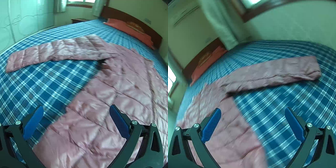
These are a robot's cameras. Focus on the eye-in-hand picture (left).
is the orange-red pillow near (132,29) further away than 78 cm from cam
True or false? True
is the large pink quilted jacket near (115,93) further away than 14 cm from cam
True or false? True
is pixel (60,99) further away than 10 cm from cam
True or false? True
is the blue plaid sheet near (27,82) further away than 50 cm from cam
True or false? False
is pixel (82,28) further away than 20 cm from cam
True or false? True
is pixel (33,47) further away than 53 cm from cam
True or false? False
